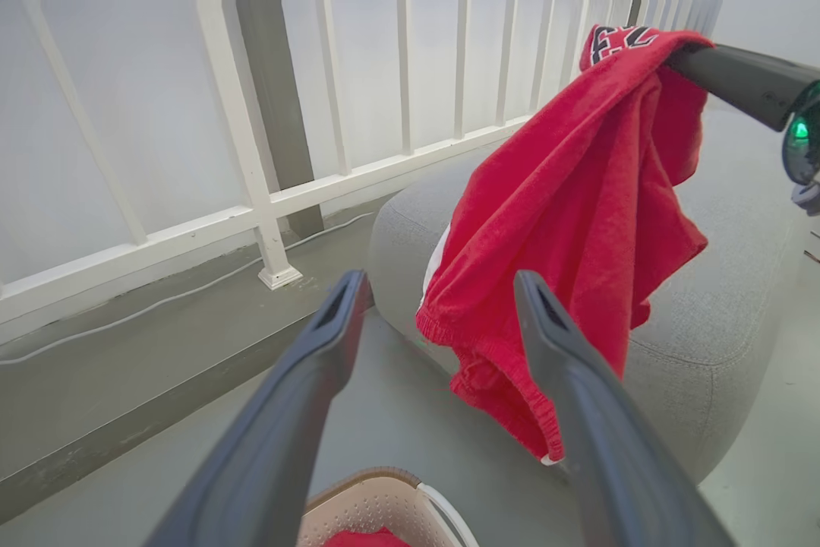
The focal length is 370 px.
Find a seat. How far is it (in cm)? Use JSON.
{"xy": [724, 257], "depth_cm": 42.7}
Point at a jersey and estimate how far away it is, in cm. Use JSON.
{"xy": [572, 198], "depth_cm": 20.5}
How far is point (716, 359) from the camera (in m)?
0.341
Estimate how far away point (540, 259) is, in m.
0.219
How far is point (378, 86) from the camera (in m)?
1.084
